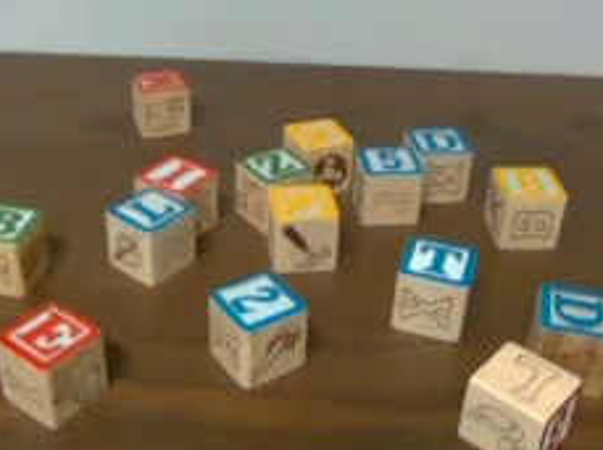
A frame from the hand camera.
Camera distance of the blue-lettered cube @ 259,314 in cm?
33.0 cm
Let me know whether the blue-lettered cube @ 259,314 exceeds 10 cm in width. Write 1 for yes and 0 for no.
0
